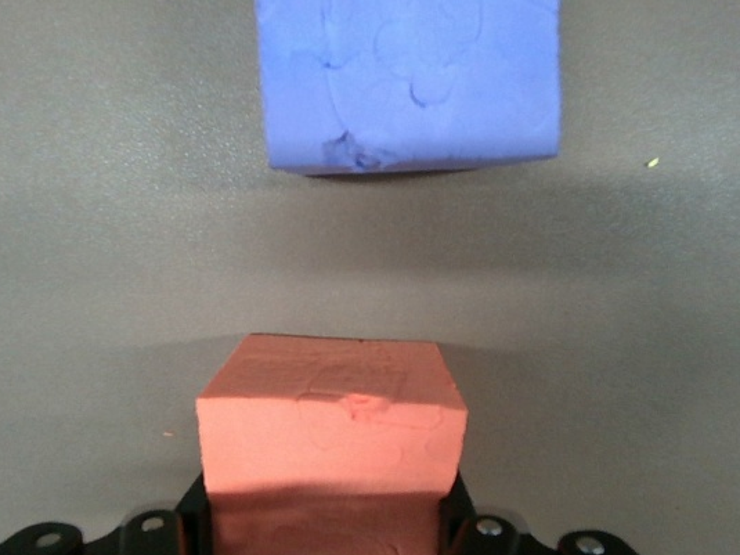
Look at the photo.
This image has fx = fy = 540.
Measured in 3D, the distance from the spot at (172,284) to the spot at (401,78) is 4.2 inches.
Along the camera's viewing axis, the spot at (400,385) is 5.4 inches out.
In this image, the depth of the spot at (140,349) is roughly 7.0 inches.
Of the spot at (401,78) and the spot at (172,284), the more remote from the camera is the spot at (172,284).
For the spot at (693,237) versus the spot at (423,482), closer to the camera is the spot at (423,482).
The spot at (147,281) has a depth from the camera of 6.9 inches.
